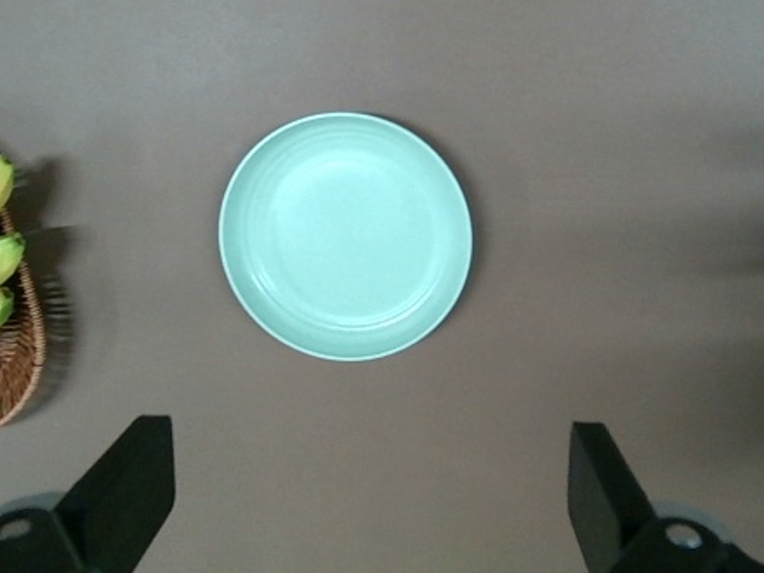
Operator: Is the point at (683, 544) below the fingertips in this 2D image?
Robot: yes
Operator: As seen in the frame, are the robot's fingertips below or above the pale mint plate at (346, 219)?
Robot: below
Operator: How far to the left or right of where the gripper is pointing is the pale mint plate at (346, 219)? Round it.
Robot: 2 in to the left
